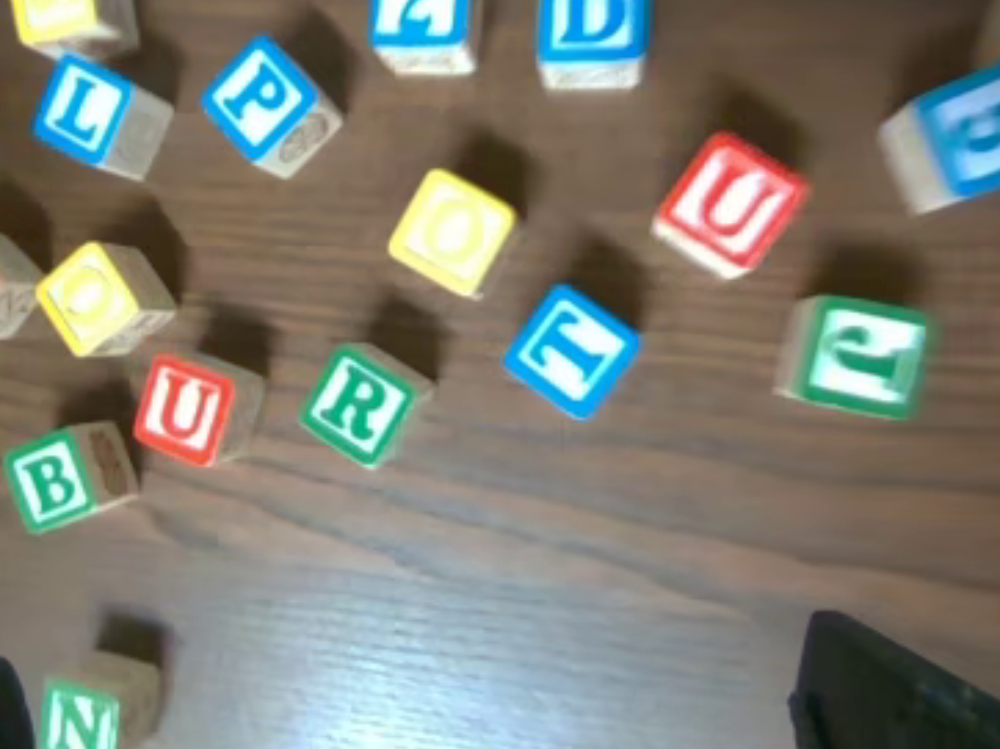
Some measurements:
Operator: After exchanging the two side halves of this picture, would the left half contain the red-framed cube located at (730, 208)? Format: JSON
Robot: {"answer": "yes"}
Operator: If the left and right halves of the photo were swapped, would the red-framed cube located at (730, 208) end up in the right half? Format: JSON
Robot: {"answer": "no"}
